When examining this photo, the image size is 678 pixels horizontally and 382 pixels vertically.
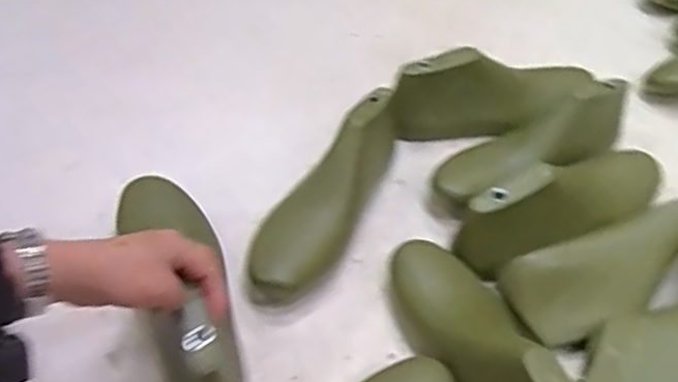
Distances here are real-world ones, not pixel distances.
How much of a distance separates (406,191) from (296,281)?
0.174 meters

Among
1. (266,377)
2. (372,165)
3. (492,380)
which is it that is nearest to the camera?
(492,380)

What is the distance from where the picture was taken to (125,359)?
58.2 centimetres

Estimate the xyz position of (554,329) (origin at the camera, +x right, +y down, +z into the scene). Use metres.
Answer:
(0.188, 0.121, 0.609)

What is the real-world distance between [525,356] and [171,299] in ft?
0.837

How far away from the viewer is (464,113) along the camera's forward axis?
0.790 meters

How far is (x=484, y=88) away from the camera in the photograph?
77.6 centimetres

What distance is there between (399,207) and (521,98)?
193 mm

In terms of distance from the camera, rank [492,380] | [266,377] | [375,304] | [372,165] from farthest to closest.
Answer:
[372,165] > [375,304] > [266,377] > [492,380]

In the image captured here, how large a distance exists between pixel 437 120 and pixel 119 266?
0.433 metres

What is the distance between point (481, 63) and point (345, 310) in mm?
316

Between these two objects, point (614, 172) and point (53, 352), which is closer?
point (53, 352)

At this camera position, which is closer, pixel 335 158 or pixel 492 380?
pixel 492 380

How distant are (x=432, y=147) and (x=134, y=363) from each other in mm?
395

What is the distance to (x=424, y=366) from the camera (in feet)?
1.817

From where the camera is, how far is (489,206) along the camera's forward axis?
2.075ft

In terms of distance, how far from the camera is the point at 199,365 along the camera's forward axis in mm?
504

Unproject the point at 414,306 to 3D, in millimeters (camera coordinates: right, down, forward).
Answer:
(63, 96, 580)

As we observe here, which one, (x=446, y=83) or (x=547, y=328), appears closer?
(x=547, y=328)

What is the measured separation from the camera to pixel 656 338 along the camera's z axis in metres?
0.558

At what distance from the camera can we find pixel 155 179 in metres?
0.688

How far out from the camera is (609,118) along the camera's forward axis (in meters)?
0.763

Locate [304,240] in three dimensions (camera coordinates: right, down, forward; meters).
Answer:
(-0.031, 0.046, 0.649)
